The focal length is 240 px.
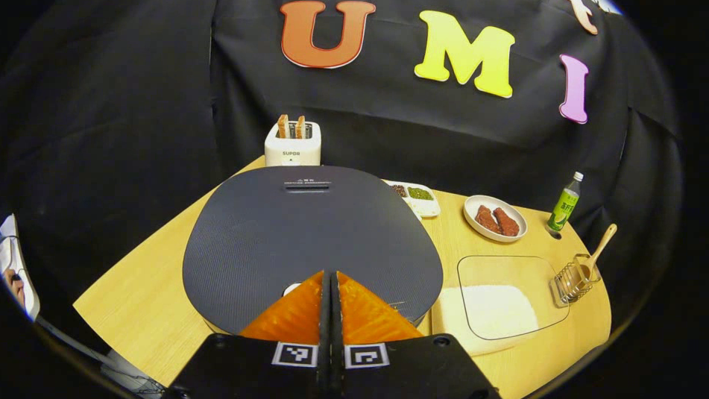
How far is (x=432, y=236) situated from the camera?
1.690 ft

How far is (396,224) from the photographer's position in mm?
211

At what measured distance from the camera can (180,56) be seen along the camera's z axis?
0.475 m

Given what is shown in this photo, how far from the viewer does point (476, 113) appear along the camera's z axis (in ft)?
2.164

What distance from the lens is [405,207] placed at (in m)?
0.234

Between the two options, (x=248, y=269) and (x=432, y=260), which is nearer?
(x=248, y=269)

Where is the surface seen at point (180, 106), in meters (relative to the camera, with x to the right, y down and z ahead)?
(-0.582, -0.343, 0.578)

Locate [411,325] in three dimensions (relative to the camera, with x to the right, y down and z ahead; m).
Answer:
(0.026, 0.065, 0.092)

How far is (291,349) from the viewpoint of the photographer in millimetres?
66

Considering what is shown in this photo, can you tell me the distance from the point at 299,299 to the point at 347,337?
0.041m

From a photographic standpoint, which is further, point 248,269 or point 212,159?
point 212,159

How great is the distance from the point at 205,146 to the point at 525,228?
1081mm

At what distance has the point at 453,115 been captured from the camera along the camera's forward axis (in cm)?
67.7

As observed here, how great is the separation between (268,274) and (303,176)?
14.5 cm

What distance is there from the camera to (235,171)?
0.877 meters

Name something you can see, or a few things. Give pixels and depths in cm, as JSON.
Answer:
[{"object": "rice cooker", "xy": [312, 238], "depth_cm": 18.4}]

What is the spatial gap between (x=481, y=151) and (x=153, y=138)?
111.2 cm

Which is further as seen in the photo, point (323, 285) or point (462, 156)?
point (462, 156)
